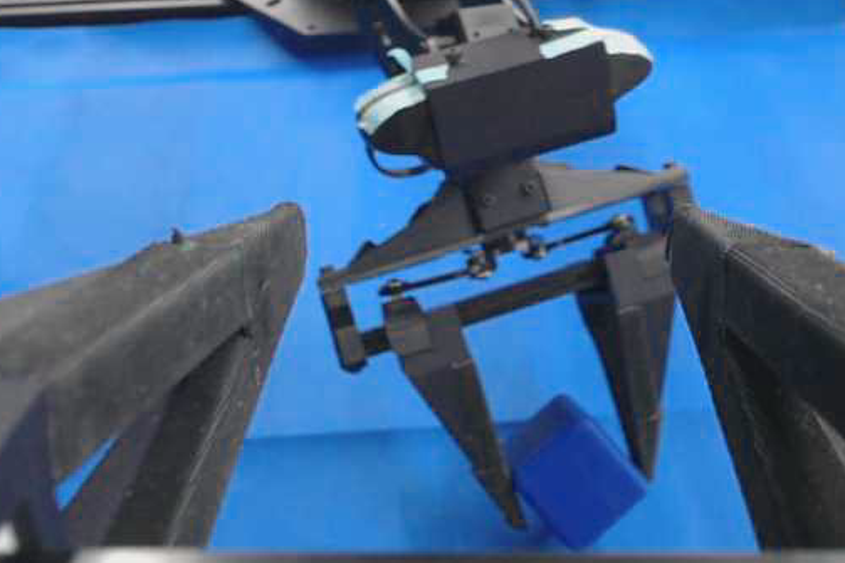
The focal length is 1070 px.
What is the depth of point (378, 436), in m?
0.476
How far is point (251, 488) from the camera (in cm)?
45.8
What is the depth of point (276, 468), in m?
0.465
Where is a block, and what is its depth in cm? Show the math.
Location: (578, 471)
Edges: (526, 423), (615, 521)
Size in pixels = sqrt((615 - 526)^2 + (521 - 423)^2) = 132 px
Real size ≈ 5.0 cm
Depth = focal length * real size / size in pixels = 1070 * 5.0 / 132 = 40.5 cm
